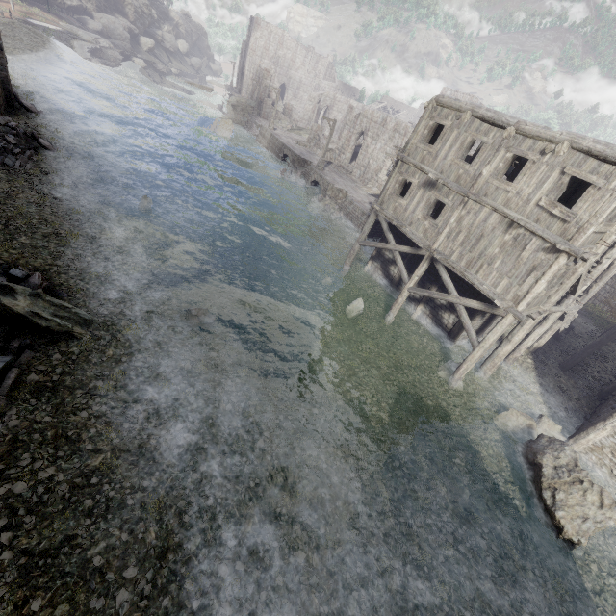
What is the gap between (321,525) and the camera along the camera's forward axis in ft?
27.0

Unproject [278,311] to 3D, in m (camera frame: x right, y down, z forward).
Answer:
(-1.45, 0.17, 15.16)

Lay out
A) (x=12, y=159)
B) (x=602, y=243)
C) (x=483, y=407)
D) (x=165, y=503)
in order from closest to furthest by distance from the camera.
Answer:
(x=165, y=503)
(x=602, y=243)
(x=483, y=407)
(x=12, y=159)

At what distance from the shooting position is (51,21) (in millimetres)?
54406

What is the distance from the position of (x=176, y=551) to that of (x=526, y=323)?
1526 centimetres

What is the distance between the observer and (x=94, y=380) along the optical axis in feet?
28.8

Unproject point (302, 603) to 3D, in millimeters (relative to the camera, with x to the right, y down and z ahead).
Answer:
(-117, 6529, 6816)

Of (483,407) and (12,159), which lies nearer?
(483,407)

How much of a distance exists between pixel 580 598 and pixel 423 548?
15.8 feet

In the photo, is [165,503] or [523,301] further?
[523,301]

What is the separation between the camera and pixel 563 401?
15227 millimetres

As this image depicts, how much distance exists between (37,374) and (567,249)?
16.8m

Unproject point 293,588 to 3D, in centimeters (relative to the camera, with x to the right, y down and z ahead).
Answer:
(-34, 634, 696)

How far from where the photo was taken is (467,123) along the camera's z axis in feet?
44.7

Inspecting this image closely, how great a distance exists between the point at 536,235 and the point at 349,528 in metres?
11.9

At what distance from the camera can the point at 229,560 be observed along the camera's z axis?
690 centimetres

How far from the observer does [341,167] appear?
36.2 m

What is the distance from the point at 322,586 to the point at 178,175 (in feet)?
88.2

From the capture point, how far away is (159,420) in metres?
8.73

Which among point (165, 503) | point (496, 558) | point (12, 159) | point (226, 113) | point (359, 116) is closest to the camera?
point (165, 503)

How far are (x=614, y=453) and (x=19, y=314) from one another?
69.5ft

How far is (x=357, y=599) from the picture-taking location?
7.21 meters

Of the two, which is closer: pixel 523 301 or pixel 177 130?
pixel 523 301
